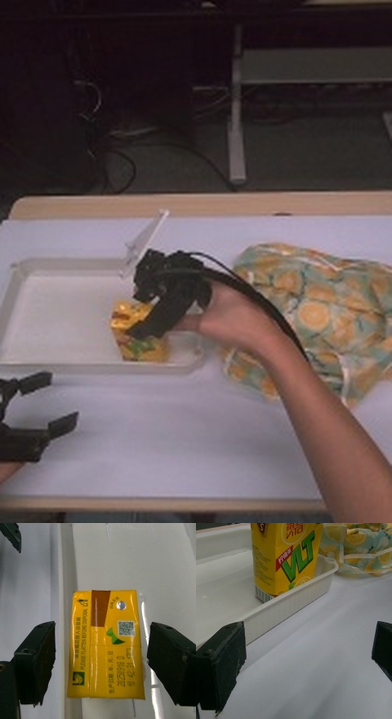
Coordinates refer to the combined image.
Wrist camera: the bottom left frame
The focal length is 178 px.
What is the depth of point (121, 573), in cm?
25.2
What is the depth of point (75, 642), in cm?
10.0
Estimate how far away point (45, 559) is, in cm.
25.9
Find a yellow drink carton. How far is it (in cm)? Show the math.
Position in the image: (105, 644)
Edges: (106, 591), (106, 698)
Span in the image = 698 - 591 = 107 px
Real span ≈ 6.2 cm
Distance = focal length · real span / span in the image = 178 · 6.2 / 107 = 10.3 cm
